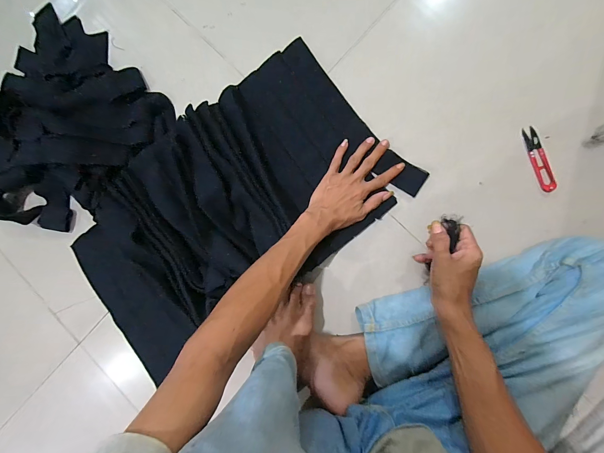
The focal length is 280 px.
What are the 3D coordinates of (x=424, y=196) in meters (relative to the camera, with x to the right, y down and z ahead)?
(0.209, -0.052, 0.472)

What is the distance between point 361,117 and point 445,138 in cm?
14.5

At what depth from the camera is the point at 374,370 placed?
43.1cm

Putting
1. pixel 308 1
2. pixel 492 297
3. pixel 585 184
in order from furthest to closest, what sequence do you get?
pixel 308 1, pixel 585 184, pixel 492 297

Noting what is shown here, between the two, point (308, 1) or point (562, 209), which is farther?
point (308, 1)

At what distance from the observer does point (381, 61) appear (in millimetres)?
477

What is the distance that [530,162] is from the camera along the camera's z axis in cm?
44.9

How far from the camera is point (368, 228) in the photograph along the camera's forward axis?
48.4 cm

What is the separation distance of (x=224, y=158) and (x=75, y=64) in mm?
353

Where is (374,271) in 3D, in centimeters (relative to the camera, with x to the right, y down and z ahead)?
(12.8, 7.9, 48.9)

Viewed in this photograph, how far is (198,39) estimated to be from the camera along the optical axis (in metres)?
0.52

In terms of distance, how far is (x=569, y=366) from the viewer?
0.34 meters

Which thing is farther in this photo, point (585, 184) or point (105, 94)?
point (105, 94)

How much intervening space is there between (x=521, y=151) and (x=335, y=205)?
31.7cm

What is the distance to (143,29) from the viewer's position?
53.4 centimetres

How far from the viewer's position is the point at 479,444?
31.3cm

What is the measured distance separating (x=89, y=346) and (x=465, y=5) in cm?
91.6

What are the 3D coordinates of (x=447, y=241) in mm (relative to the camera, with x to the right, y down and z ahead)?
(209, 21, 398)

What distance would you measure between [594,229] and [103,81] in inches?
34.91

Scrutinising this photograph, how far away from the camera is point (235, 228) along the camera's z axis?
19.27 inches

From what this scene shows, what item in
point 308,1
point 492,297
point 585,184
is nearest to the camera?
point 492,297

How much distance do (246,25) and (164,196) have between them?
34.8 cm

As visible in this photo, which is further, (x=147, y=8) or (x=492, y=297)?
(x=147, y=8)
